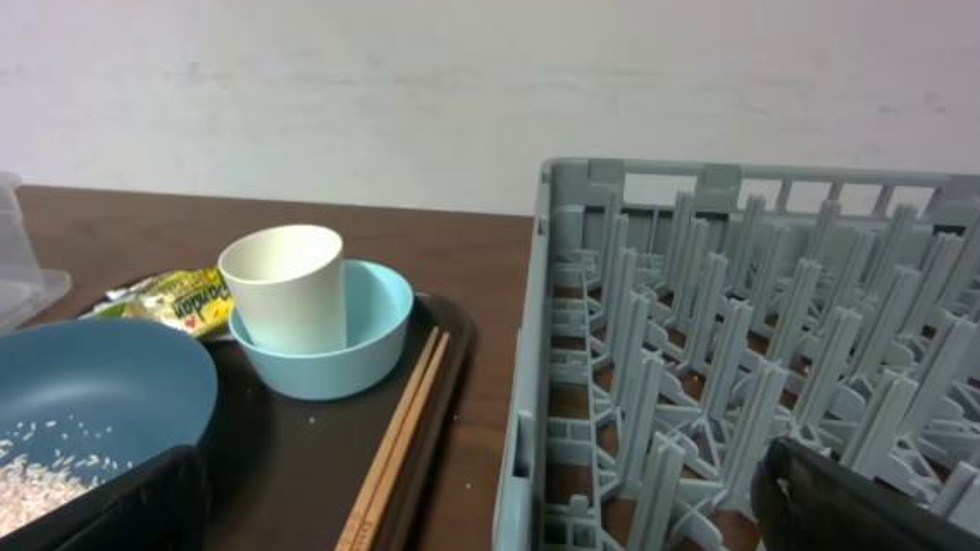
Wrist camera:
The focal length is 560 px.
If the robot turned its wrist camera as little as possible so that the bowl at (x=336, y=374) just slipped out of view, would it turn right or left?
right
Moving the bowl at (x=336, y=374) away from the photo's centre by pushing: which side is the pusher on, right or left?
right
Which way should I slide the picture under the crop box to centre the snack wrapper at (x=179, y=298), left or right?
right
